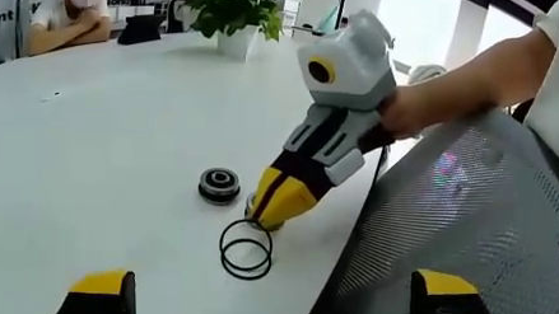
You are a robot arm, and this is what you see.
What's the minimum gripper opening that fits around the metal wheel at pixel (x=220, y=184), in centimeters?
4.2
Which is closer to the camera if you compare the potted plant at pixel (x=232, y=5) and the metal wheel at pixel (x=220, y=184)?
metal wheel
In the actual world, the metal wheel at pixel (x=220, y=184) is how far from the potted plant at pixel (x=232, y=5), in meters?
0.757
